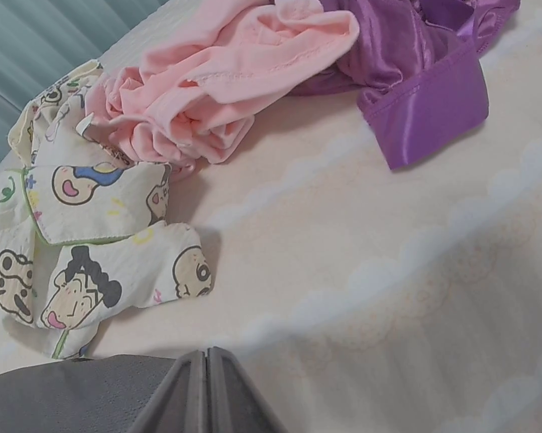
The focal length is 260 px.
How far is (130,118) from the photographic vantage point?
0.147 metres

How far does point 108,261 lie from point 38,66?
1.549 meters

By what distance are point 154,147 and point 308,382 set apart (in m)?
0.168

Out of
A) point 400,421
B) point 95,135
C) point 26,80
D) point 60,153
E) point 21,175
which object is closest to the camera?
point 400,421

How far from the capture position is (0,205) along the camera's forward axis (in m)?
0.106

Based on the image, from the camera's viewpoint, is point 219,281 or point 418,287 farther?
point 219,281

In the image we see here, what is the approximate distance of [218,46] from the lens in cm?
15.0

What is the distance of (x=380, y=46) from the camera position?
147mm

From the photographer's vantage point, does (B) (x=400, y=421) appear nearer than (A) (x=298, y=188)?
Yes

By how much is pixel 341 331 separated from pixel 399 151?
0.300ft

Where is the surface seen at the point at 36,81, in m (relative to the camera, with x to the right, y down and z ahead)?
(-1.195, -0.754, 0.917)

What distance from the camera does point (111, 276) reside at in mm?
119

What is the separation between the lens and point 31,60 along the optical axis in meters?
0.832

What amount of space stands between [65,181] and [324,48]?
16.1 centimetres

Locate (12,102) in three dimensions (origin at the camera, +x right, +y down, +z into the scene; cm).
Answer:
(-138.2, -66.8, 90.3)

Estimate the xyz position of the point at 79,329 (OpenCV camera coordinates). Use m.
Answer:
(-0.113, 0.071, 0.122)

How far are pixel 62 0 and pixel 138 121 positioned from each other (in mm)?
1392

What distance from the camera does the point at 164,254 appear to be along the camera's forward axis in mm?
127

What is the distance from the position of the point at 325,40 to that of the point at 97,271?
17.9 cm

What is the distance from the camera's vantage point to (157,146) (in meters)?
0.164

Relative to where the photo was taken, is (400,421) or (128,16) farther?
(128,16)

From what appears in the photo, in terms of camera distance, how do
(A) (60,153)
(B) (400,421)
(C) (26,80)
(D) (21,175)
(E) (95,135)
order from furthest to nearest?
(C) (26,80) > (E) (95,135) > (A) (60,153) > (D) (21,175) > (B) (400,421)

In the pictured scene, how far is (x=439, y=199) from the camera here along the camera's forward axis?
4.94 inches
